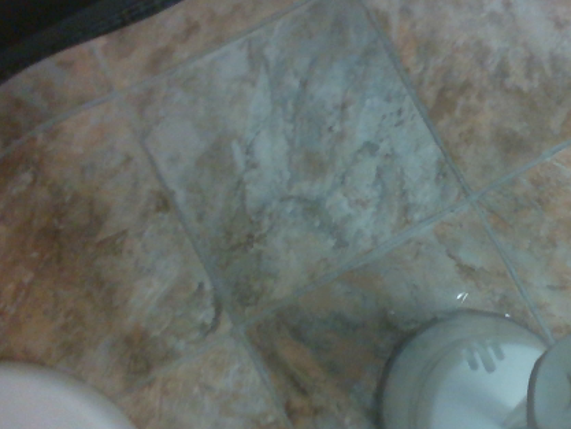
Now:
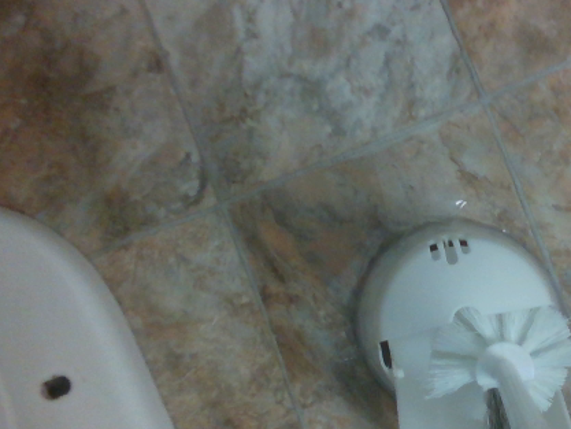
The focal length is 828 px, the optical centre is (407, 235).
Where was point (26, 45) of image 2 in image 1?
[32, 202]
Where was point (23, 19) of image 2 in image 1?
[31, 177]
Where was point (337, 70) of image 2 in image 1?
[334, 188]
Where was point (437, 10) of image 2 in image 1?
[418, 123]
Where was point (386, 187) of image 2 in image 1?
[393, 289]
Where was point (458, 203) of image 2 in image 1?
[460, 296]
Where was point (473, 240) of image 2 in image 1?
[503, 345]
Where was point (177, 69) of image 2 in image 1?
[182, 205]
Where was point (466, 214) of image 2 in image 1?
[469, 305]
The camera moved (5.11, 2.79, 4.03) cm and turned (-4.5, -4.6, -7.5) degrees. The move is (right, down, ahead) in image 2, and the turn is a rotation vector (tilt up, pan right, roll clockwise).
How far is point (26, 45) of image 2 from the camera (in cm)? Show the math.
Match in image 1: (32, 202)
Lens distortion: small
Corrected for the turn = (32, 202) rotated by (4.5, 4.6, 7.5) degrees = (118, 95)
Shift in x = 118 - 26 = 92 px
Pixels from centre = 118 - 407 = -289 px
Depth = (focal length · move right - pixels from centre · move ahead) / shift = (828 · 5.11 - (-289) · 4.03) / 92 = (4231.08 - (-1164.67)) / 92 = 5395.75 / 92 = 58.6 cm
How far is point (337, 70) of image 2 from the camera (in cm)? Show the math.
Match in image 1: (334, 188)
Lens distortion: small
Corrected for the turn = (334, 188) rotated by (4.5, 4.6, 7.5) degrees = (411, 118)
Shift in x = 411 - 337 = 74 px
Pixels from centre = 411 - 407 = 4 px
Depth = (focal length · move right - pixels from centre · move ahead) / shift = (828 · 5.11 - 4 · 4.03) / 74 = (4231.08 - 16.12) / 74 = 4214.96 / 74 = 57.0 cm
